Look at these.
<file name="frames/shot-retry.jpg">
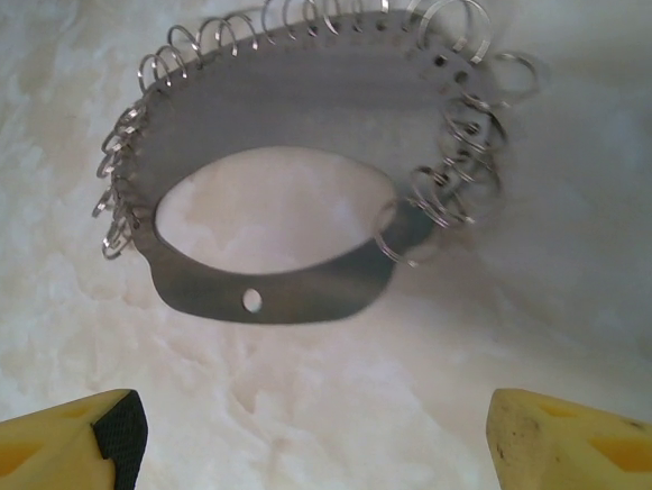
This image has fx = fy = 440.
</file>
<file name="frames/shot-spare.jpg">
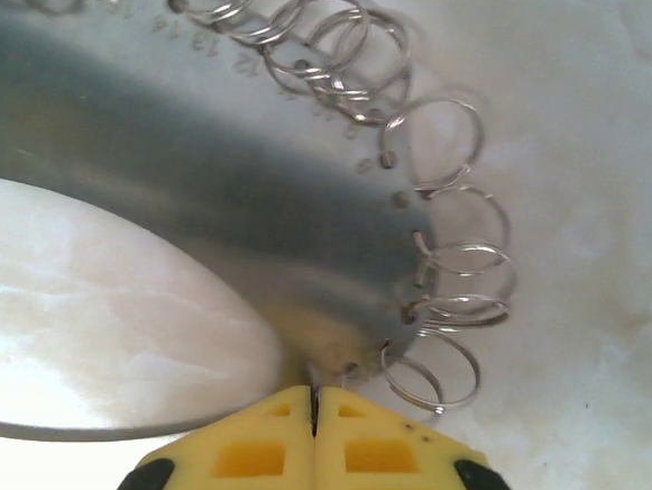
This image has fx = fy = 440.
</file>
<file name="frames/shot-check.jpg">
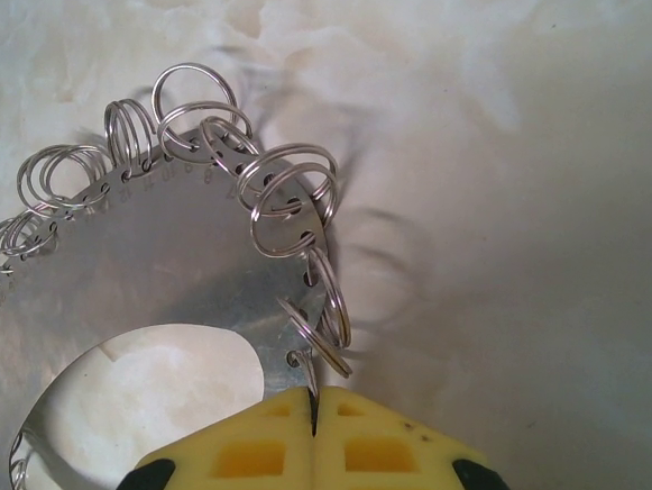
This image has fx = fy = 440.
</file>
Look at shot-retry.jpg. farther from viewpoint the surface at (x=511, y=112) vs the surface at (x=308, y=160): the surface at (x=308, y=160)
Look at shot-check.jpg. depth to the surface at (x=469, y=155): 9 cm
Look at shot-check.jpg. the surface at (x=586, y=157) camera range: 8 cm
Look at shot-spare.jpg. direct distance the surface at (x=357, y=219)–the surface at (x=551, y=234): 5 cm
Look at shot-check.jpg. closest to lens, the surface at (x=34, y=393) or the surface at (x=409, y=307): the surface at (x=409, y=307)
